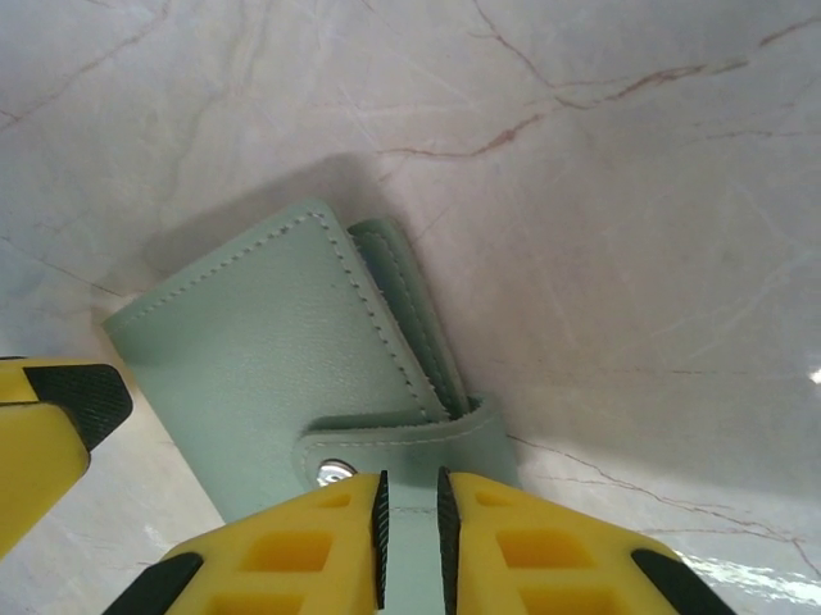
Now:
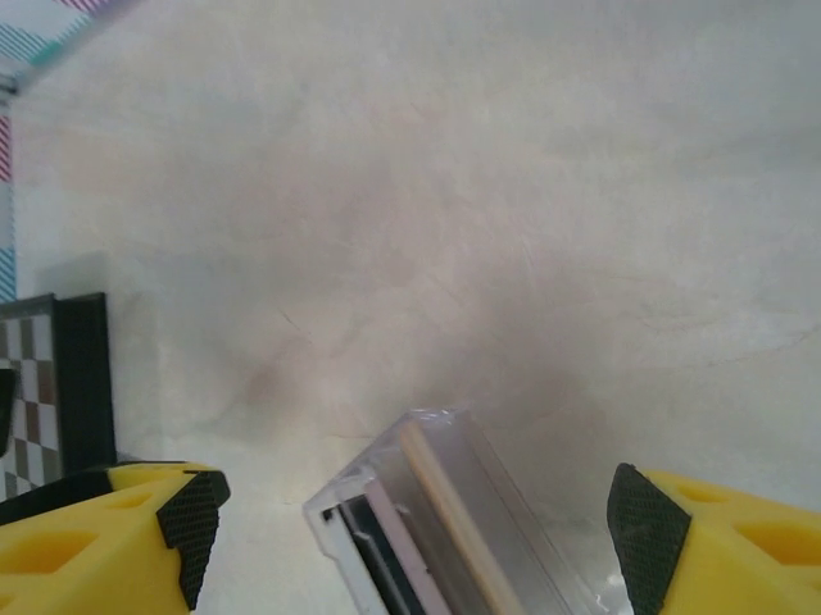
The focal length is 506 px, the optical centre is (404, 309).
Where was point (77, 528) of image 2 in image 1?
on the gripper
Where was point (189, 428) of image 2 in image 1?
out of view
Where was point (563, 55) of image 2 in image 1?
out of view
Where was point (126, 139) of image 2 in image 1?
out of view
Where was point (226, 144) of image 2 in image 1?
out of view
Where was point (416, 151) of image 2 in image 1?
out of view
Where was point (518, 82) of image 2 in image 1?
out of view
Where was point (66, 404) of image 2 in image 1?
out of view
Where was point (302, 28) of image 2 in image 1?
out of view
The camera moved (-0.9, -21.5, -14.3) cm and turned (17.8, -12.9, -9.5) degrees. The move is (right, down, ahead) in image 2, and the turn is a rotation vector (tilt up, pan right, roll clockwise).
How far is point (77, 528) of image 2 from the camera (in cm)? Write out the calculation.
Same point in image 1: it moves with the camera, so can't triangulate
Depth ≈ 7.1 cm
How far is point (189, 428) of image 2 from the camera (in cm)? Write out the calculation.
Same point in image 1: out of view, so can't triangulate
Depth ≈ 38.0 cm
